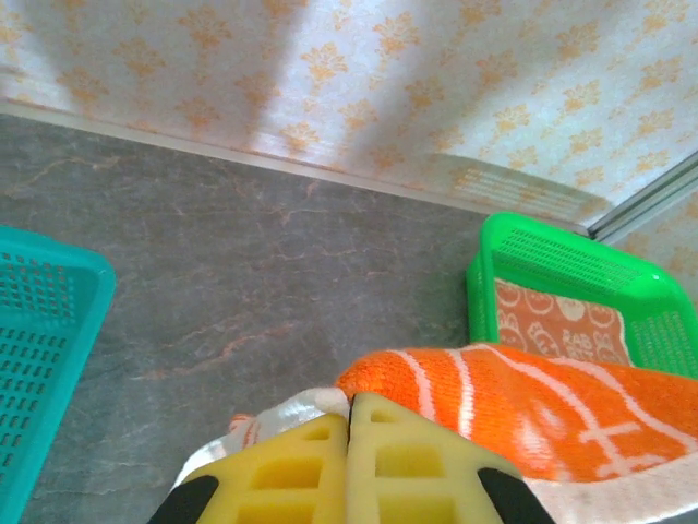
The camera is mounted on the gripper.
1. Tell me the distance between the spot at pixel x=384, y=332 and the spot at pixel x=517, y=264. Use millimeters.
262 mm.
2. Tell me the distance between the spot at pixel x=22, y=109 and the spot at pixel x=73, y=229. Use millimeters.
193 mm.
3. Tell me the distance between the spot at pixel x=452, y=19 and the spot at pixel x=103, y=99. Use millimeters.
453 mm.
4. Need the farther of the spot at pixel x=517, y=264 and the spot at pixel x=452, y=19 from the camera.
The spot at pixel x=517, y=264.
